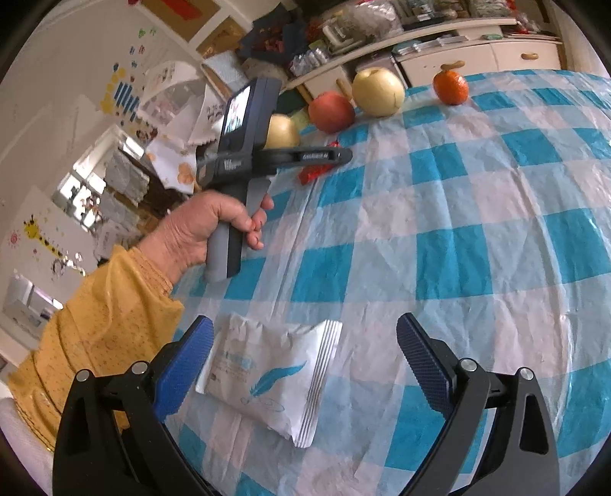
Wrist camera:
Please report the distance between the lens and the spot at pixel column 132, row 158.
(a) 1801 millimeters
(b) 568 millimeters
(c) 319 millimeters
(d) 1011 millimeters
-> (d) 1011 millimeters
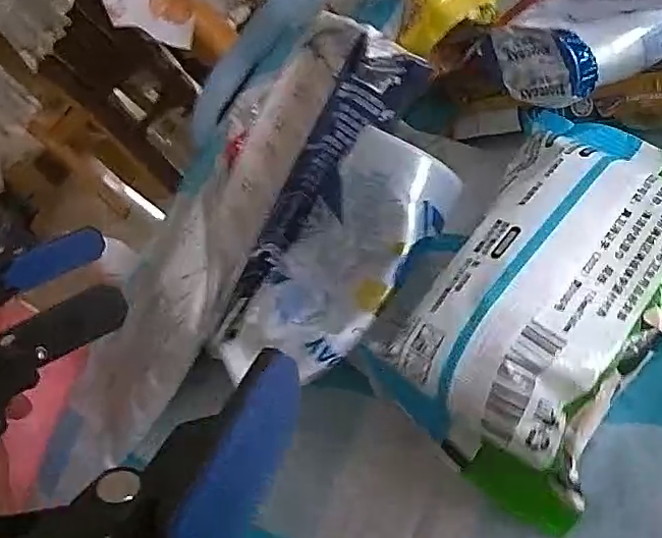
Please report the distance between the lens and the spot at pixel column 75, row 372.
(a) 238 millimeters
(b) 129 millimeters
(c) 815 millimeters
(d) 440 millimeters
-> (d) 440 millimeters
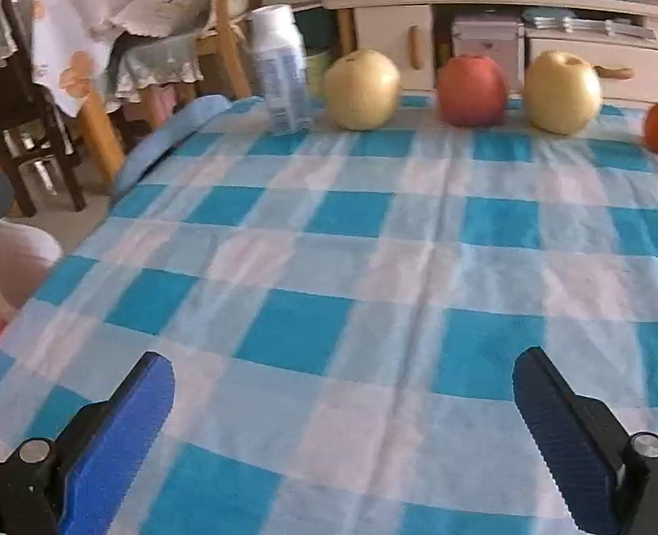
Please report the distance between the lens and the spot at pixel column 229, row 12.
(a) 2471 millimeters
(b) 4961 millimeters
(c) 1231 millimeters
-> (c) 1231 millimeters
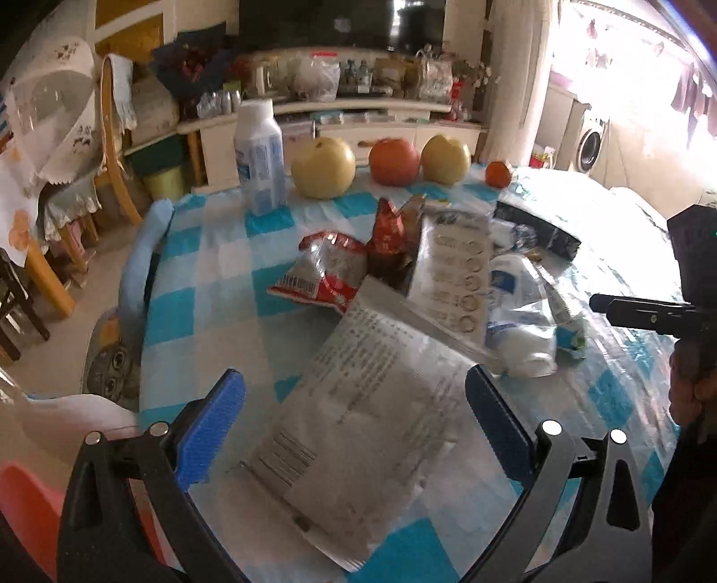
Please report the distance between the lens and the spot at pixel column 555, row 254.
(a) 286 millimeters
(b) 171 millimeters
(c) 102 millimeters
(d) 479 millimeters
-> (a) 286 millimeters
